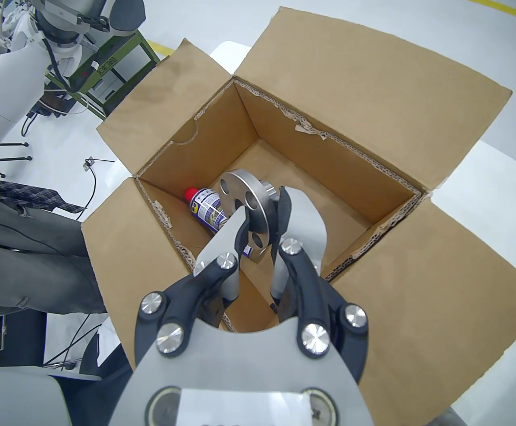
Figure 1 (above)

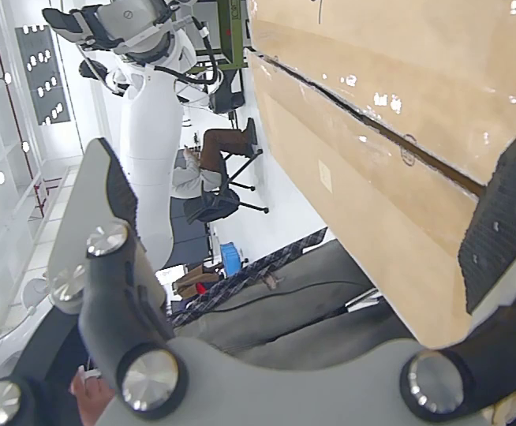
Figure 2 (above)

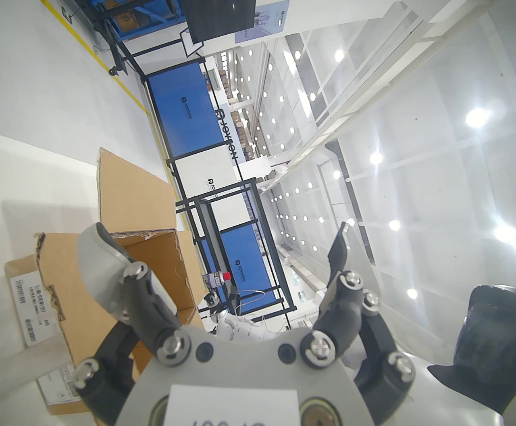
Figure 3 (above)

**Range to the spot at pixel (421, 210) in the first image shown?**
16.5 cm

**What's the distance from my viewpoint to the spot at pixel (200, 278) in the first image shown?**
7.8 cm

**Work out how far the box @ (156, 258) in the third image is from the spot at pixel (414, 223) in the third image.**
518.5 cm

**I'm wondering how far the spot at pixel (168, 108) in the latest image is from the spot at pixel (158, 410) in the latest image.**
385.4 cm

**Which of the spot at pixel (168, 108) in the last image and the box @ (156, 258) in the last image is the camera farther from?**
the spot at pixel (168, 108) in the last image

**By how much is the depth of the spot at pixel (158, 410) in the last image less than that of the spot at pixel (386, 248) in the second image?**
16.8 cm

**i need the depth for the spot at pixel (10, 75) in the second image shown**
607.6 cm

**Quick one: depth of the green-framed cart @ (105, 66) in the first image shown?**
121.6 cm

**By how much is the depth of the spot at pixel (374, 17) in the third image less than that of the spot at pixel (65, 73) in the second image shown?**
308.5 cm

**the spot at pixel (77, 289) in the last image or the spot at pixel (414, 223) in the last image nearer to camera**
the spot at pixel (77, 289) in the last image

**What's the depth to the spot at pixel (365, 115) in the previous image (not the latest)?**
18.7 cm

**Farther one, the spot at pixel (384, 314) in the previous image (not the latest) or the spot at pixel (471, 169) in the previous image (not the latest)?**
the spot at pixel (384, 314) in the previous image (not the latest)

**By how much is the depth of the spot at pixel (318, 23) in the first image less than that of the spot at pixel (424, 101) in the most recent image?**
318.1 cm

